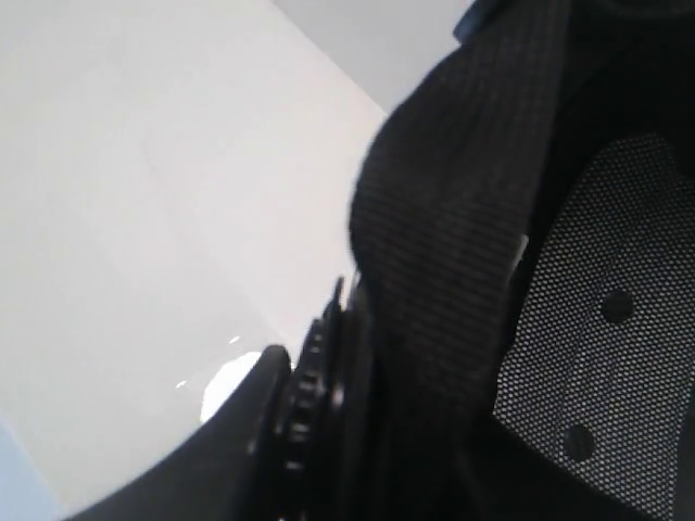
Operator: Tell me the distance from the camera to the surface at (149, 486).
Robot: roughly 67 millimeters
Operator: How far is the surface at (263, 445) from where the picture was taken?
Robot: roughly 79 millimeters
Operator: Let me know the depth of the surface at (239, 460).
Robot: roughly 73 millimeters
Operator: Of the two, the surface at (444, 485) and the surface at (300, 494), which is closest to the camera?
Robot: the surface at (444, 485)
